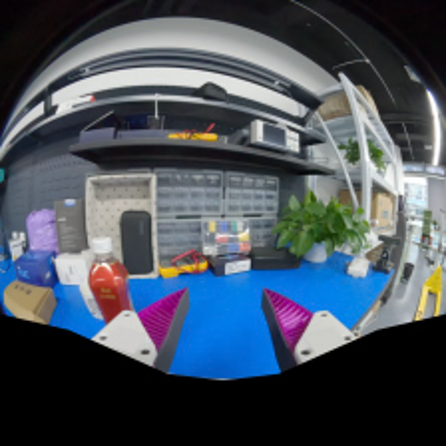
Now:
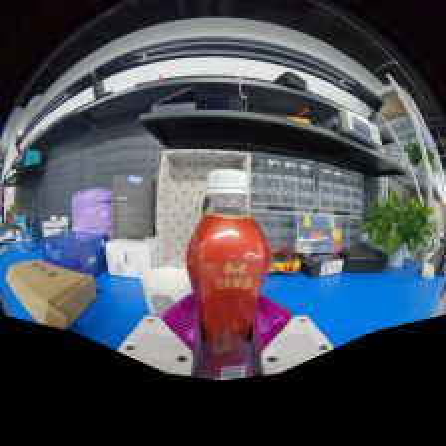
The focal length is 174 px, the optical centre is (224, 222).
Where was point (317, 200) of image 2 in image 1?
[225, 206]
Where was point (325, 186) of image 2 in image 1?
[233, 192]
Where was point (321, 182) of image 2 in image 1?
[229, 189]
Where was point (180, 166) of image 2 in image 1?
[102, 187]
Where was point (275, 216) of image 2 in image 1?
[184, 223]
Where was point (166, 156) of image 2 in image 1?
[89, 181]
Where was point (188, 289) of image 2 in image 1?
hidden
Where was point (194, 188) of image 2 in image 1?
[114, 205]
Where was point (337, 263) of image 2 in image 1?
[243, 263]
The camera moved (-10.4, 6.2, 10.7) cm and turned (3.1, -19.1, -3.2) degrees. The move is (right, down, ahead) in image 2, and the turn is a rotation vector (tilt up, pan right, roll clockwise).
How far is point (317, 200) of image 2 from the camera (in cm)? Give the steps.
In image 1: (225, 206)
Lens distortion: too large to triangulate
Estimated depth: about 57.8 cm
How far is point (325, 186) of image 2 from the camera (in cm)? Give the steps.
In image 1: (233, 192)
Lens distortion: too large to triangulate
Estimated depth: about 57.4 cm
